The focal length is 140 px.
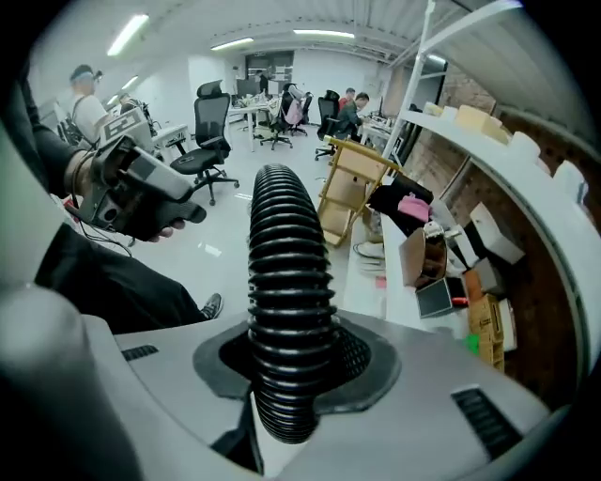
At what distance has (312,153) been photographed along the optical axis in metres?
2.470

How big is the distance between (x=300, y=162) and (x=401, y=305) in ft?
7.738

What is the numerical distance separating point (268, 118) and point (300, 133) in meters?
1.604

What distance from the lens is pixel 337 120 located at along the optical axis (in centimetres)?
163.2

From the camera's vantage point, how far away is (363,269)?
86.2 cm

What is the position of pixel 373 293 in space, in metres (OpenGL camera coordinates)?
(0.452, -0.330, -0.767)

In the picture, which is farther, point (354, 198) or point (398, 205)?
point (354, 198)

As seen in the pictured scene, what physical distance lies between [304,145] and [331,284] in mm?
2972

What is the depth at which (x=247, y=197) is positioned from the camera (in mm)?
1506

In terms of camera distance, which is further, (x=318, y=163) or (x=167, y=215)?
(x=318, y=163)

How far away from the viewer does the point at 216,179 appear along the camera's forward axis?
1469mm

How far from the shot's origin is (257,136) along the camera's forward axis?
2.899m

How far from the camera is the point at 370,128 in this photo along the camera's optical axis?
4.839 ft

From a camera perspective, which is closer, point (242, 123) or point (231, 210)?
point (231, 210)

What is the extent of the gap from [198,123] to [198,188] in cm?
74.9

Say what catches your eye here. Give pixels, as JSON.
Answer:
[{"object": "hose", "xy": [285, 282]}]

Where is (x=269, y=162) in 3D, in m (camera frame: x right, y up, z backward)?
(-0.468, 1.235, -2.100)

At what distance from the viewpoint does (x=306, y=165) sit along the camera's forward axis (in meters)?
2.109
